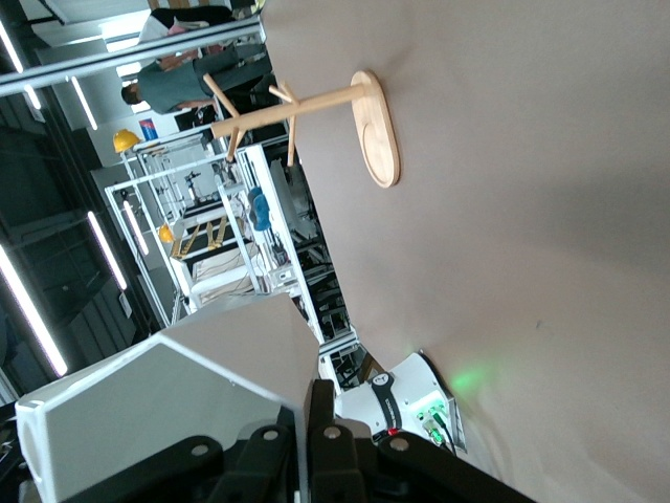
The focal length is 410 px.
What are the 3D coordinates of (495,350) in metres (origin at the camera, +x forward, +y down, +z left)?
(0.649, 0.156, -0.254)

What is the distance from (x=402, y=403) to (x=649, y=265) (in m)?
0.649

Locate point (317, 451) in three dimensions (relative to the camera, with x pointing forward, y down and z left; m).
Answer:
(0.109, 0.054, 0.005)

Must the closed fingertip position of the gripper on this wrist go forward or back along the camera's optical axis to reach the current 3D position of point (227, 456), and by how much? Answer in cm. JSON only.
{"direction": "back", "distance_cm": 5.0}

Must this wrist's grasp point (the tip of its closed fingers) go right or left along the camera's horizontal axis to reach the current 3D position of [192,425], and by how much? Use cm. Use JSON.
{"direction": "left", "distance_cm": 5.4}

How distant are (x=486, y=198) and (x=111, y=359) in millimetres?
483

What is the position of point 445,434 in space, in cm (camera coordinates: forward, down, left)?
(92.6, 41.6, -24.8)

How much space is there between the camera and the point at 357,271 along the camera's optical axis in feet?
4.180

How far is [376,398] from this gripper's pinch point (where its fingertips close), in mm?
794

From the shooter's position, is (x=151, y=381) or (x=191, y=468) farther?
(x=151, y=381)

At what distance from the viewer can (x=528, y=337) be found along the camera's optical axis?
55.5cm

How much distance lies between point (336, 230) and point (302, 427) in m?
1.217

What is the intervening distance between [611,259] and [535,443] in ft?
1.279

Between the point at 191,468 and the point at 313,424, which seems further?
the point at 313,424

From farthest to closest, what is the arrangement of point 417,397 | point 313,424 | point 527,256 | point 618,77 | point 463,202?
point 417,397
point 463,202
point 527,256
point 618,77
point 313,424

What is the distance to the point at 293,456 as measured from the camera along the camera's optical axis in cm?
12.2

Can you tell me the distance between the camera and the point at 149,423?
0.165m

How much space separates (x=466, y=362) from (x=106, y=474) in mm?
705

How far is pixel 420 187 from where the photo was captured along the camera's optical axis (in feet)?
2.279

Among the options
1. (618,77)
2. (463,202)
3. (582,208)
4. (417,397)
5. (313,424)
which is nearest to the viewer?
(313,424)

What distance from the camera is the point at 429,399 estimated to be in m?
0.902

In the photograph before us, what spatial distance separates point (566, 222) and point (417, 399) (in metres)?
0.602

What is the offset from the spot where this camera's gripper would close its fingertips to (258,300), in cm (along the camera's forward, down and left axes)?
(2.8, -3.7, 2.7)

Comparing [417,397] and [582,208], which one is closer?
[582,208]

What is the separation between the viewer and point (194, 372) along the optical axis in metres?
0.178

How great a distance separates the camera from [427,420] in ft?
2.995

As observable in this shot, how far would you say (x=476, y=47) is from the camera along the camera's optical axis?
0.451 metres
